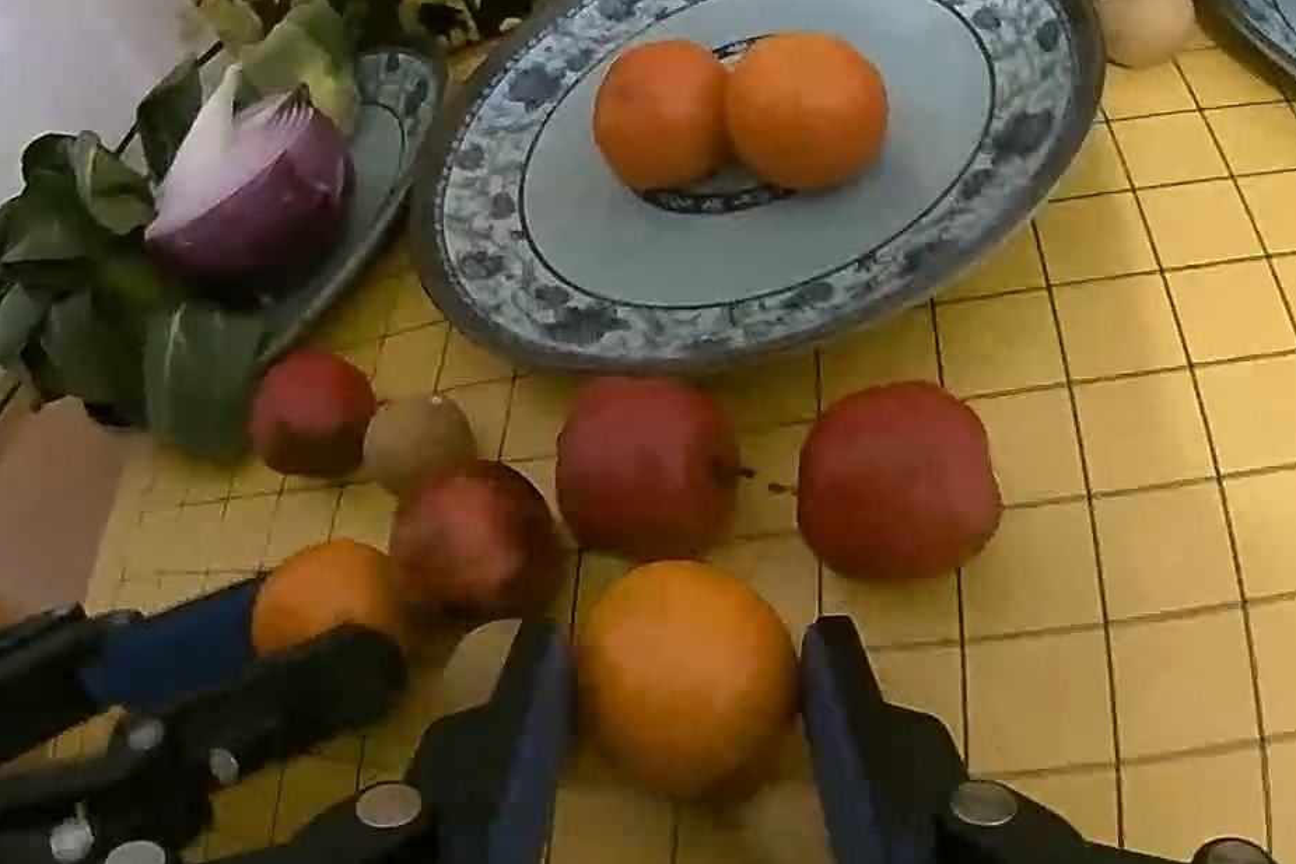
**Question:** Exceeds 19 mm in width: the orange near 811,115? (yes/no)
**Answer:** Yes

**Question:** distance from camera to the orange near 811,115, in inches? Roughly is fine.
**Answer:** 6

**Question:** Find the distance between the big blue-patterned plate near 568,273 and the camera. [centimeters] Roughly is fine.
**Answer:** 20

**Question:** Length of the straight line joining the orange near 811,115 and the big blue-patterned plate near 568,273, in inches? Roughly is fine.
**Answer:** 3

